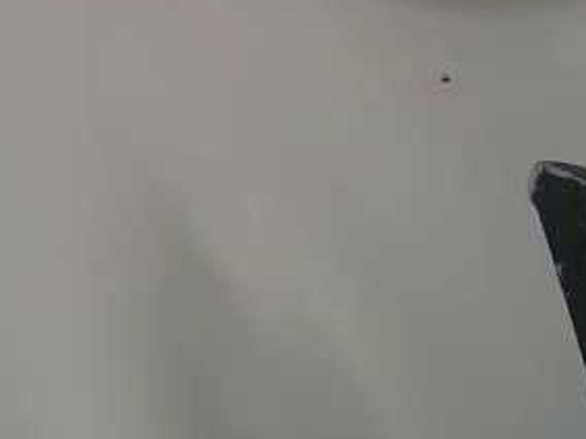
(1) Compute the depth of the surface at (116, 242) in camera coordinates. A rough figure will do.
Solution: 18 centimetres
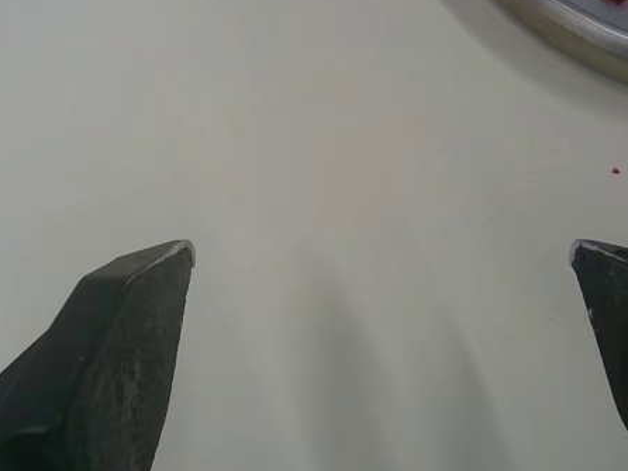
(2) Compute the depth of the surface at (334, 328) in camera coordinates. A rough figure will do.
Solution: 16 centimetres
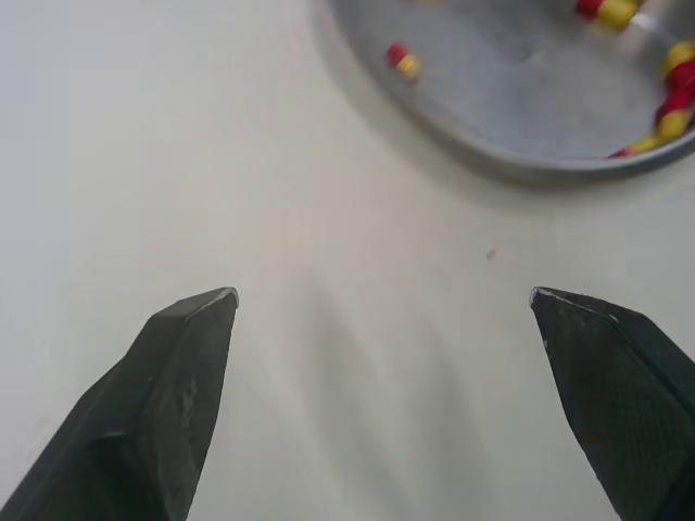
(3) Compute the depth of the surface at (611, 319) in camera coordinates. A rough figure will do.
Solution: 7 centimetres
